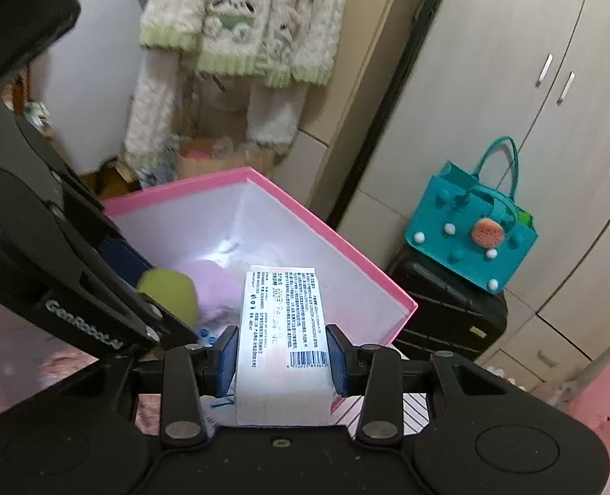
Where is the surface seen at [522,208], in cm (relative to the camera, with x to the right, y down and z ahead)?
(60.7, -11.1, 78.3)

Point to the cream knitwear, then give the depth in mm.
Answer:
(241, 20), 644 mm

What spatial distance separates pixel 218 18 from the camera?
616mm

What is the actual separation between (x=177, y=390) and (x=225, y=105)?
1.30 m

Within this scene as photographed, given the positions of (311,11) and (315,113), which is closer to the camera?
(311,11)

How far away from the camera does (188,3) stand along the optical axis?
536 mm

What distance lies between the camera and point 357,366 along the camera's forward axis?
0.10 meters

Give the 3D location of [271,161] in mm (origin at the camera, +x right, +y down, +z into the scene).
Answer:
(-112, -291, 1098)

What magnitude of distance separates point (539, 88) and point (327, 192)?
865 mm

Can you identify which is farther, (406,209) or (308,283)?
(406,209)

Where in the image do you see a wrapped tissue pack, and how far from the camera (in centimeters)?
(281,342), 13.3 centimeters

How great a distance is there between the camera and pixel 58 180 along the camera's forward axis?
131mm

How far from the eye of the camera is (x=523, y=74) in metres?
0.64

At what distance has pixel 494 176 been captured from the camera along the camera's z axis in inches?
31.17

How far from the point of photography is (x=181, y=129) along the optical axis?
125.3 cm

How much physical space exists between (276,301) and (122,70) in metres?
1.38

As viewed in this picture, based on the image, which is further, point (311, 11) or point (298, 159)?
point (298, 159)

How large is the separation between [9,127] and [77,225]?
2.90 inches

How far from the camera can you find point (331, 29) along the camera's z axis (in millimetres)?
806
